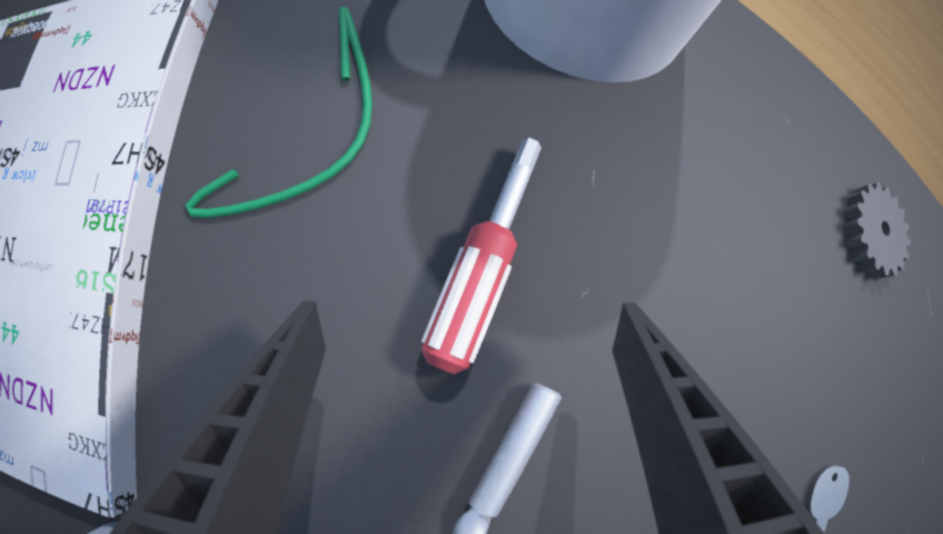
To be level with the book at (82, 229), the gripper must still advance 2.1 cm.
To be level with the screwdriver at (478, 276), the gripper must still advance 2.0 cm.
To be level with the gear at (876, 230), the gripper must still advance 4.7 cm.
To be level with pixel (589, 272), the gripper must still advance 3.6 cm.
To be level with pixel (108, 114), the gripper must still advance 4.9 cm.
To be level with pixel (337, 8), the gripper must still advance 9.7 cm.
